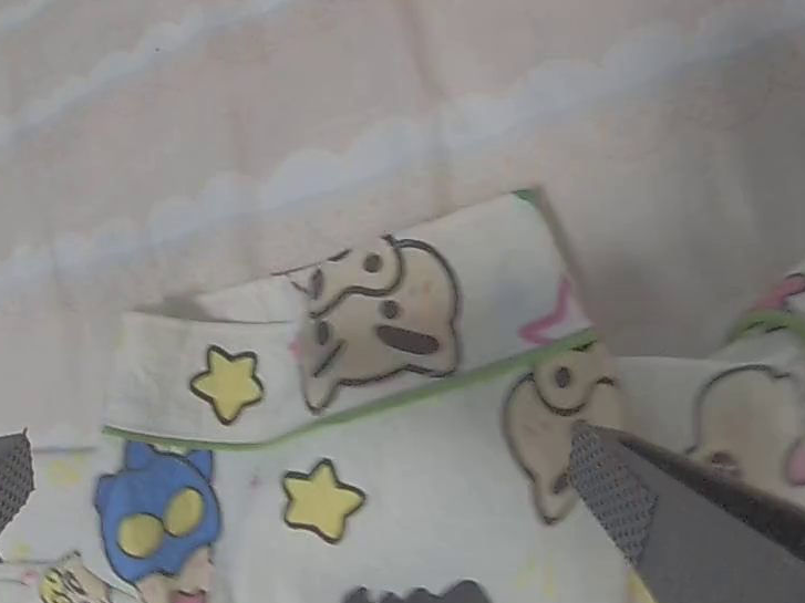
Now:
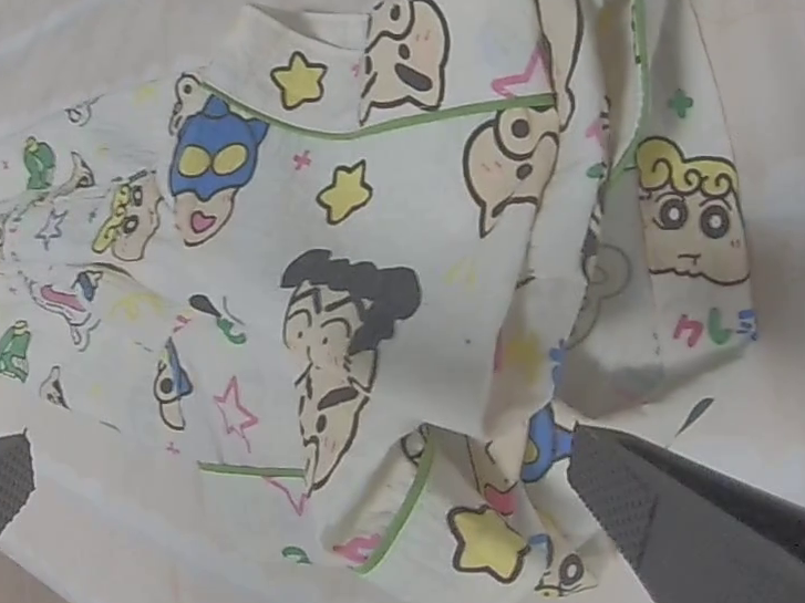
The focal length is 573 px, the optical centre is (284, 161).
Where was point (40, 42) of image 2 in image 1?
out of view
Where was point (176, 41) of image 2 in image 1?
[89, 390]
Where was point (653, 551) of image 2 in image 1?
on the gripper
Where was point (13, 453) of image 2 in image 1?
on the gripper
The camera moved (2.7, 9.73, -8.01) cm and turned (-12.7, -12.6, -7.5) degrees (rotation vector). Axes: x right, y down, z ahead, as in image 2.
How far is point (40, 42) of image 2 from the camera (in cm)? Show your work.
Same point in image 1: out of view, so can't triangulate
Estimated depth ~ 42.0 cm
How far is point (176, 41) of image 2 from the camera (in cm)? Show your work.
Same point in image 1: (89, 390)
Lens distortion: too large to triangulate
Estimated depth ~ 30.7 cm
